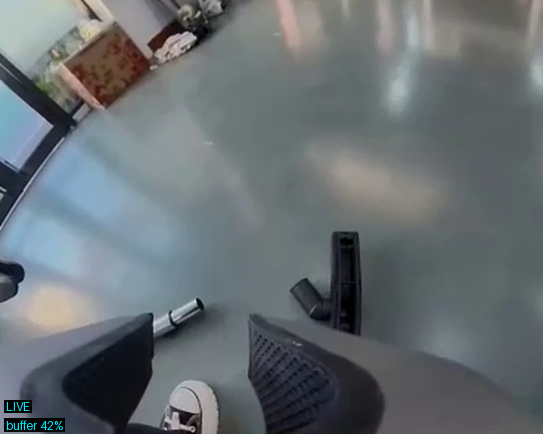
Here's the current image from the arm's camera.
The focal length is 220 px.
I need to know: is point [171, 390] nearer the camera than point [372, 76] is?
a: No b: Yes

b

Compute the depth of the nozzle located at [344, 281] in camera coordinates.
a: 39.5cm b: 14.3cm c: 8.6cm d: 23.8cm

a

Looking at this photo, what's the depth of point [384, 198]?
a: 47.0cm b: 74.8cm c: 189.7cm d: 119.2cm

a

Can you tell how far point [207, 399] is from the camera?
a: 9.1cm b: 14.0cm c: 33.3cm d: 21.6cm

c

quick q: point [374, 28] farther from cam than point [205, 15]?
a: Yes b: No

b

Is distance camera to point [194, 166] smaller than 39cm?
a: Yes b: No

b

